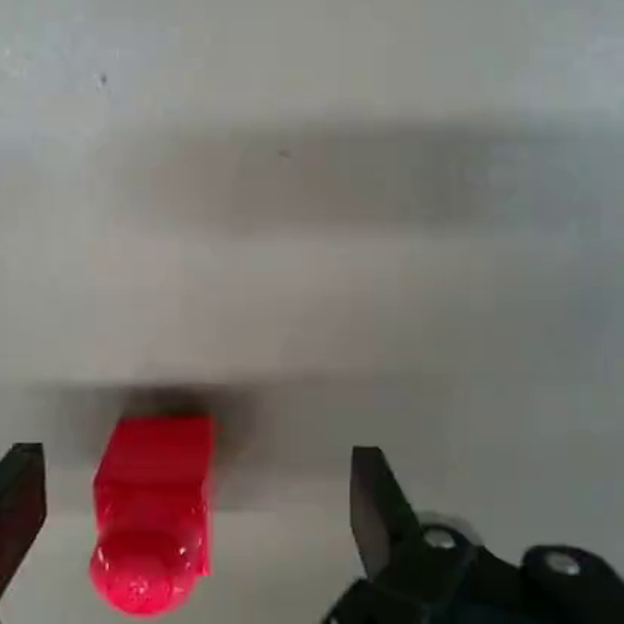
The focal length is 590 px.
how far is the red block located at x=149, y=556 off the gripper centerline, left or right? 11 millimetres to the left, roughly.
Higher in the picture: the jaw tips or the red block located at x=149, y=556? In the picture, the jaw tips appear higher than the red block located at x=149, y=556.
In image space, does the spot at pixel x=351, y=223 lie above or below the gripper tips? The spot at pixel x=351, y=223 appears above the gripper tips in the shot.
